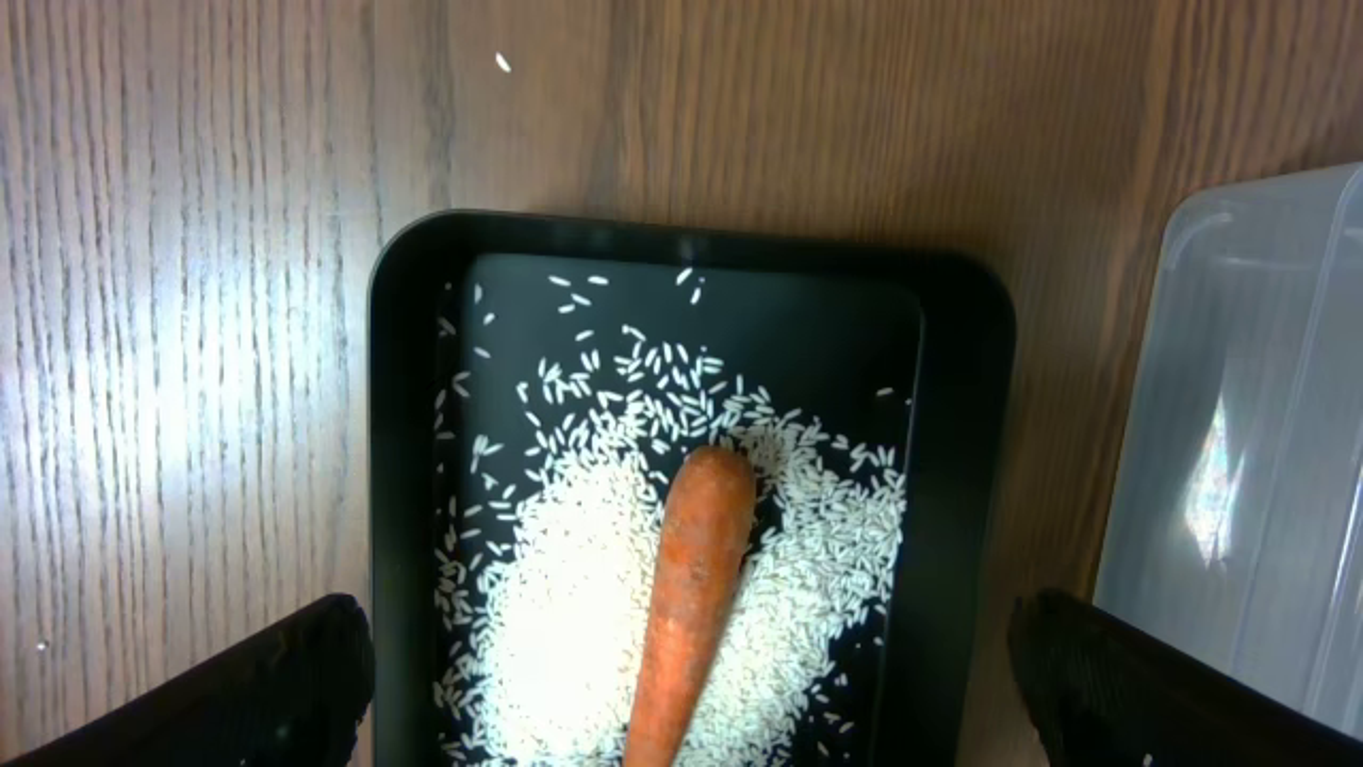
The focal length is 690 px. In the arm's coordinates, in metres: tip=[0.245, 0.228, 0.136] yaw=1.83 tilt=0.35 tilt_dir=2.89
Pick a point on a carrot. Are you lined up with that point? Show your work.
Carrot: pixel (712, 497)
Going straight down, the gripper lands at: (611, 419)
Error right in the picture ~ 0.030 m
Error up in the picture ~ -0.020 m
Picture right, in the arm's axes = (cos(yaw), sin(yaw)) = (cos(1.83), sin(1.83)) = (-0.256, 0.967)
Picture up, in the arm's axes = (-sin(yaw), cos(yaw)) = (-0.967, -0.256)
Move = error right * picture right + error up * picture up = 0.030 * (-0.256, 0.967) + (-0.020) * (-0.967, -0.256) = (0.012, 0.034) m
Target = tip + move = (0.245, 0.228) + (0.012, 0.034) = (0.257, 0.262) m
Distance to move = sqrt(0.012**2 + 0.034**2) = 0.036 m
Lined up (within 0.02 m)? 0.036 >= 0.02, so no
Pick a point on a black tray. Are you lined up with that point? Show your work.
Black tray: pixel (963, 309)
Going straight down, the gripper lands at: (611, 419)
Error right in the picture ~ 0.114 m
Error up in the picture ~ 0.038 m
Picture right, in the arm's axes = (cos(yaw), sin(yaw)) = (cos(1.83), sin(1.83)) = (-0.256, 0.967)
Picture up, in the arm's axes = (-sin(yaw), cos(yaw)) = (-0.967, -0.256)
Move = error right * picture right + error up * picture up = 0.114 * (-0.256, 0.967) + 0.038 * (-0.967, -0.256) = (-0.066, 0.101) m
Target = tip + move = (0.245, 0.228) + (-0.066, 0.101) = (0.179, 0.329) m
Distance to move = sqrt((-0.066)**2 + 0.101**2) = 0.121 m
Lined up (within 0.02 m)? 0.121 >= 0.02, so no
